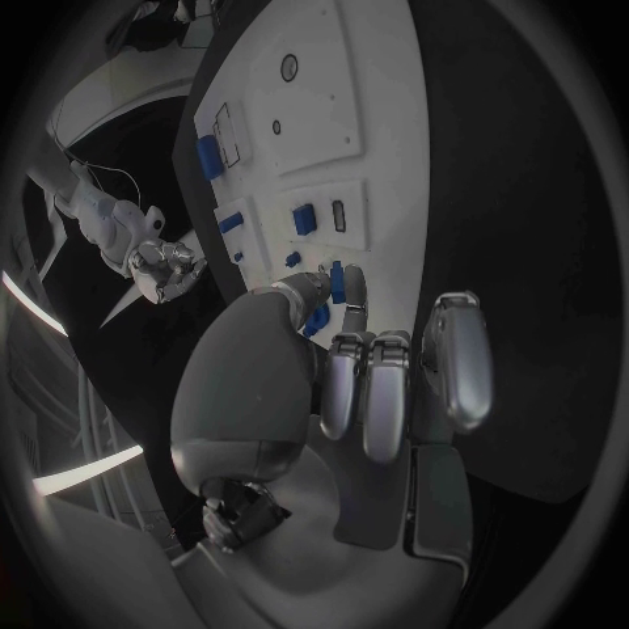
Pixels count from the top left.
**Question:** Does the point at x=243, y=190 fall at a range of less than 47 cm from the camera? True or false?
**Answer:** true

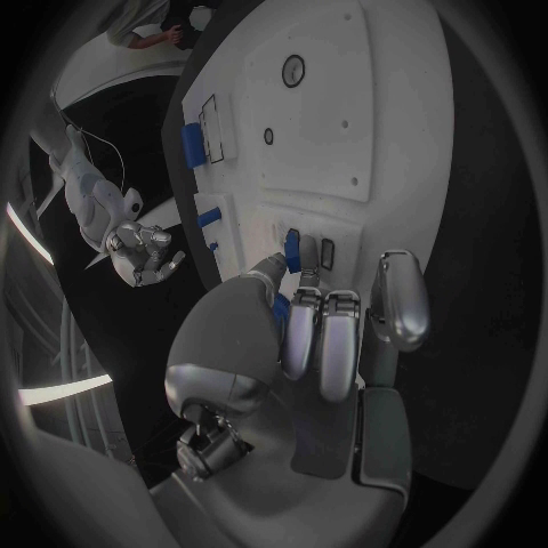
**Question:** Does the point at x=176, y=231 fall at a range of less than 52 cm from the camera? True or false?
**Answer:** false

